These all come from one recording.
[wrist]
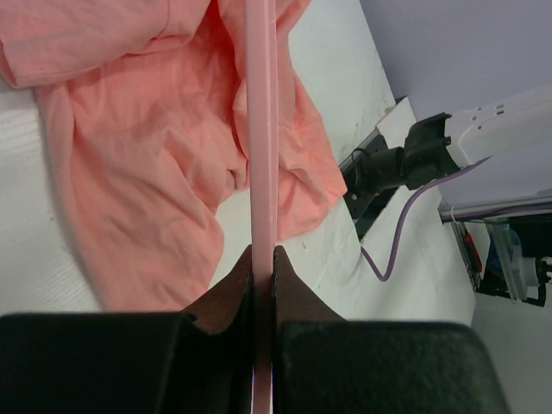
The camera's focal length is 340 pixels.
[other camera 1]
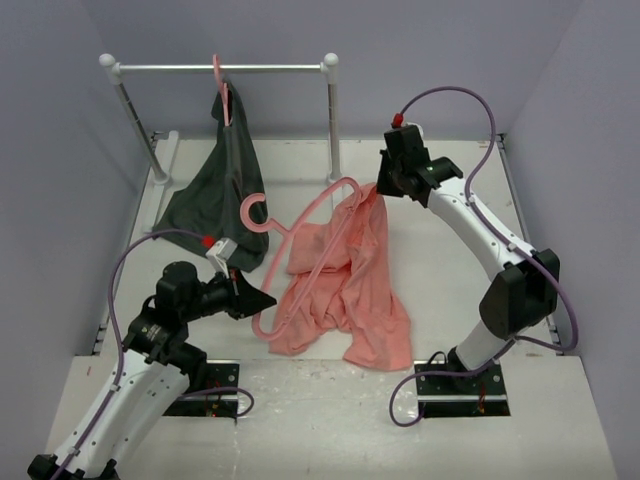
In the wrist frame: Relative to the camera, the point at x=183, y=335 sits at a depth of 1.4 inches.
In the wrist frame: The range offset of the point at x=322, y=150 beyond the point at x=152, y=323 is 16.1 inches.
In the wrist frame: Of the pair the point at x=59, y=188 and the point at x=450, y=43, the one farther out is the point at x=450, y=43.
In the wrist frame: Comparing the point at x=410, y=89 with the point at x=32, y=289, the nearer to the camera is the point at x=32, y=289.
